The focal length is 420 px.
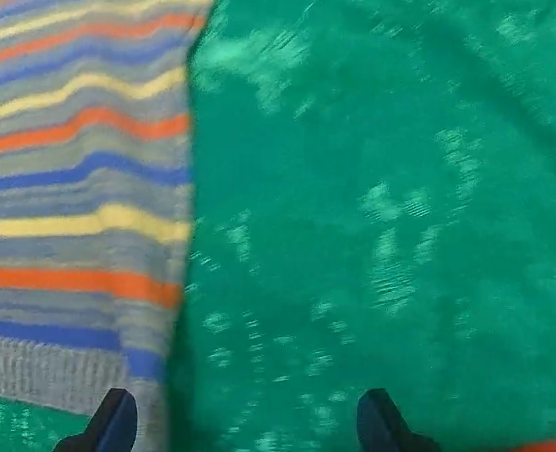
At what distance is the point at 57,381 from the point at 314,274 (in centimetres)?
12.6

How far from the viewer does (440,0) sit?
23.6 centimetres

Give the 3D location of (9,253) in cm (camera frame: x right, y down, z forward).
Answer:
(-13.7, 1.0, 18.1)

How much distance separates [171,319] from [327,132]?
11.7cm

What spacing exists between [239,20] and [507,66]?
165 mm

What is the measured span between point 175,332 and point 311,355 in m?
0.058

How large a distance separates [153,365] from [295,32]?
0.195 m

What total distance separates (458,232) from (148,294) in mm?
143

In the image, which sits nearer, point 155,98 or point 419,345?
point 419,345

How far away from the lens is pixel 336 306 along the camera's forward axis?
0.172 m

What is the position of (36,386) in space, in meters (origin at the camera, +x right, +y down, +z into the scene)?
(-0.111, 0.071, 0.156)

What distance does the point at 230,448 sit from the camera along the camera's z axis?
0.150m

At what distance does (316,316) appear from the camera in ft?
0.561

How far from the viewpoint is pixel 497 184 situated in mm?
188

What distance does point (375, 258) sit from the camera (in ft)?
0.589

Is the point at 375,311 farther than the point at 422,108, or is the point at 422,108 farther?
the point at 422,108

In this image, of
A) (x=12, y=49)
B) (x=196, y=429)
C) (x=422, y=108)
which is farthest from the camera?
(x=12, y=49)

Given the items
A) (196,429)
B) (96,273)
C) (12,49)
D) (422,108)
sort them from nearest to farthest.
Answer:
(196,429), (96,273), (422,108), (12,49)

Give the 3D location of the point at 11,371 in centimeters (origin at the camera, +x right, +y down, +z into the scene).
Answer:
(-12.6, 6.6, 15.8)

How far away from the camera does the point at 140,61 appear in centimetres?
22.0

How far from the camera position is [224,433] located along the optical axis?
152mm

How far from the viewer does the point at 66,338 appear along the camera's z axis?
165 millimetres
